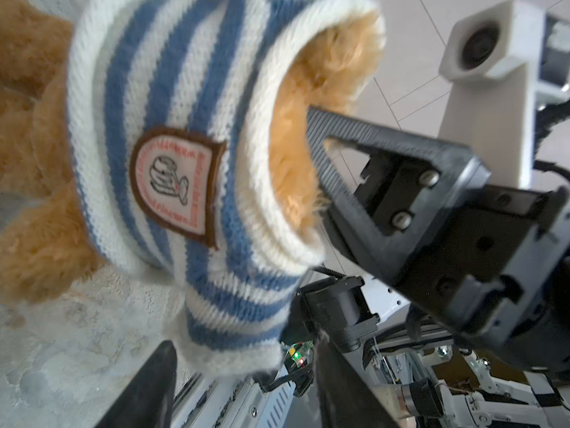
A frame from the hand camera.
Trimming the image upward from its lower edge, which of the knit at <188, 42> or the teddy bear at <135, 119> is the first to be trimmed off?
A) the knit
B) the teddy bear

B

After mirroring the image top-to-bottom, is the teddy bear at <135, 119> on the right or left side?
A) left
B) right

A

